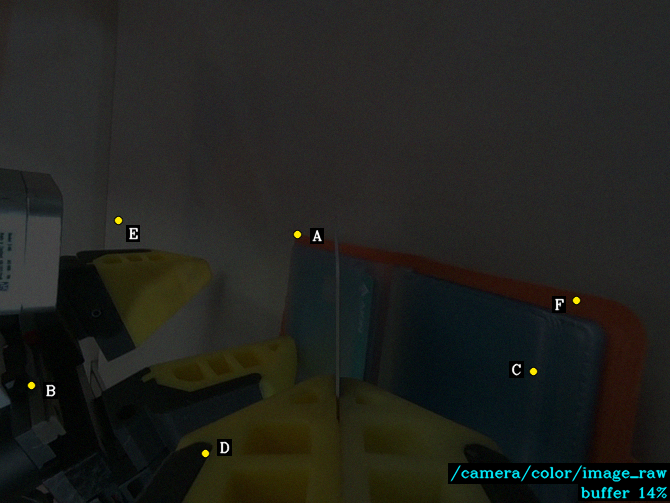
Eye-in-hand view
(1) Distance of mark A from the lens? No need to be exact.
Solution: Maybe 20 cm.
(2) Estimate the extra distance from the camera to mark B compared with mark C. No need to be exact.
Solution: The gap is 4 cm.
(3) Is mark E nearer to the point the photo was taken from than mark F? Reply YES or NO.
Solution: NO.
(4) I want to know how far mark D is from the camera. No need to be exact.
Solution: I'd estimate 6 cm.
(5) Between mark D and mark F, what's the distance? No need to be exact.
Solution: Approximately 9 cm.
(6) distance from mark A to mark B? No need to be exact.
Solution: It comes to 12 cm.
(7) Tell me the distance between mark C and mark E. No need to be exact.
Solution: Looks like 52 cm.
